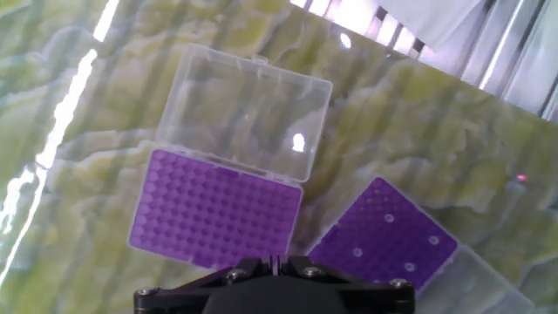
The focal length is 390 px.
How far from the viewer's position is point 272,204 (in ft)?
0.995

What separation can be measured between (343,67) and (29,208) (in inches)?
12.11

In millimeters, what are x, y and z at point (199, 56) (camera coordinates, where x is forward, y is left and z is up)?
(342, 71, 84)

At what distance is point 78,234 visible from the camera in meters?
0.357

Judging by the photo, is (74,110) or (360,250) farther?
(74,110)

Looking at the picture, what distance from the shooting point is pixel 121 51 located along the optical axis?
345mm

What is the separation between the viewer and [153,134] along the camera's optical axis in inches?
13.71

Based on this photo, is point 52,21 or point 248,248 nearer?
point 248,248

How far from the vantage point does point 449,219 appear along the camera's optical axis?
0.343 meters

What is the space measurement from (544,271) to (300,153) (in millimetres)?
235

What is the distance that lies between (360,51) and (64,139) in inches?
10.70

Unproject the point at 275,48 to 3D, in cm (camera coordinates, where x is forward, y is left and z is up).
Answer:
(34.0, 0.5, 9.0)

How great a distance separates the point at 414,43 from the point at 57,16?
31.0 cm

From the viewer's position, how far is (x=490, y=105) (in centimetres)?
33.6

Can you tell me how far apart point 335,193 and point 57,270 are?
261mm

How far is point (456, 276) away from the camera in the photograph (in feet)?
1.129

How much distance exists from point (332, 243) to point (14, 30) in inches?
13.00

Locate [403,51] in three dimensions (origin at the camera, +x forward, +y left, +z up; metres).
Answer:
(0.336, -0.104, 0.087)

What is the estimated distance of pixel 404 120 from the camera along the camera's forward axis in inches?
13.34

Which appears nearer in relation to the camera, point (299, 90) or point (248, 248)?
point (248, 248)

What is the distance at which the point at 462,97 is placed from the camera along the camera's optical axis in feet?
1.102
